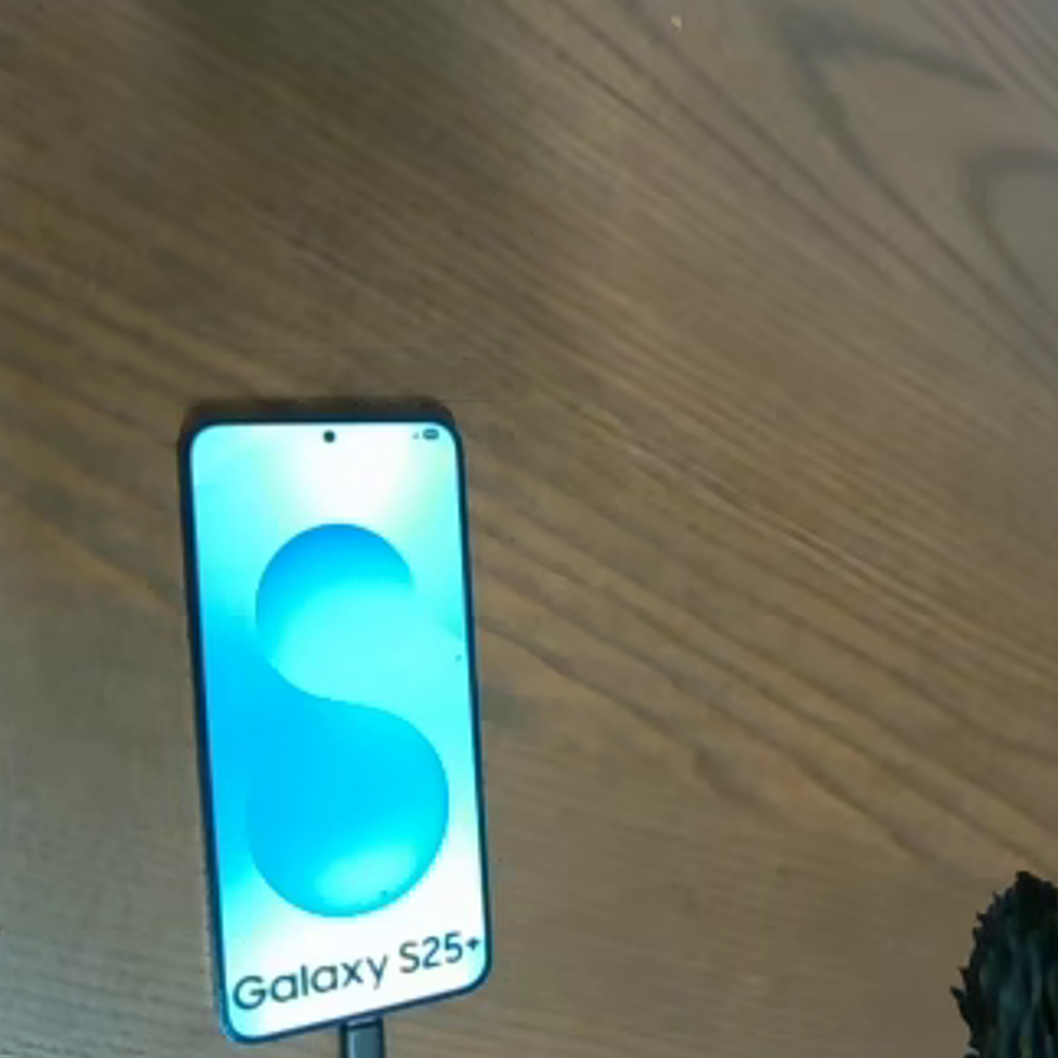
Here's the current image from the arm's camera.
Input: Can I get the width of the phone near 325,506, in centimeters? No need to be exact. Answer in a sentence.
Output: Width-wise, the phone near 325,506 comes in at 7 cm.
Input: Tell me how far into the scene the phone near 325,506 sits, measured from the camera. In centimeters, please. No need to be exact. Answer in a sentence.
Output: Relative to the camera, the phone near 325,506 sits at a depth of 27 cm.
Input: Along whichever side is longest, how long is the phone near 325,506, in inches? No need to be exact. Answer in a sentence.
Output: The length of the phone near 325,506 is about 6 in.
